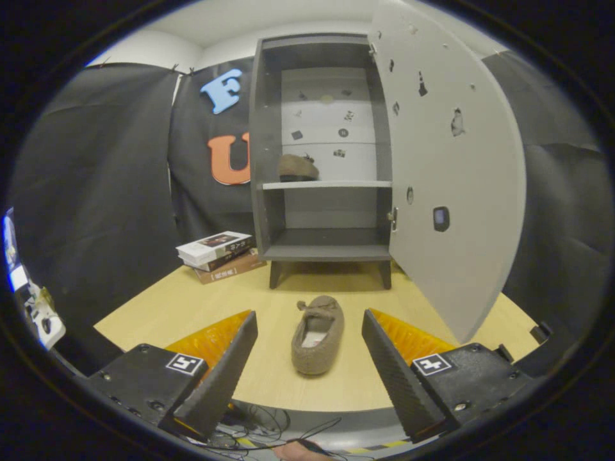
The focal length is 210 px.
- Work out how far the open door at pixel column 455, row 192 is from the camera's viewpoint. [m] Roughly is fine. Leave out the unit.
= 0.21
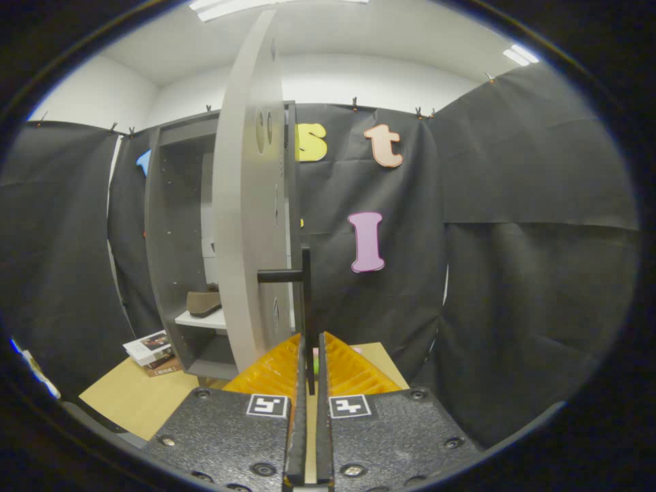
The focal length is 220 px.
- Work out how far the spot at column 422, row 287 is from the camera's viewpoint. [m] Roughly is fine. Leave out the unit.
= 1.07
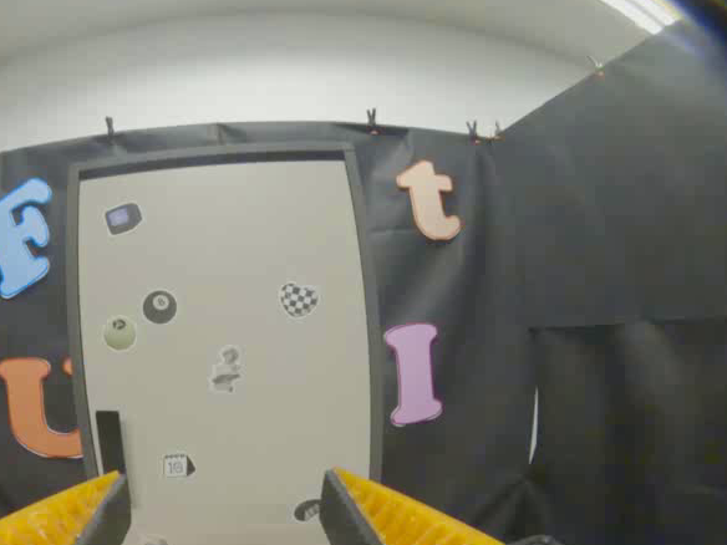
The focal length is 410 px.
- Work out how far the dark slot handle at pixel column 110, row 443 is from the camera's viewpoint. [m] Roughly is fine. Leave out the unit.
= 0.38
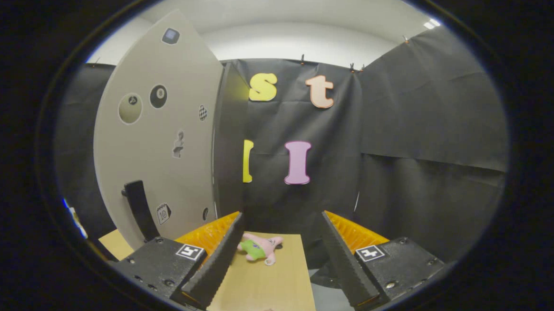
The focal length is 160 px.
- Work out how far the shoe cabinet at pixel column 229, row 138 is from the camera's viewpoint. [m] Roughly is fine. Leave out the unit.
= 0.53
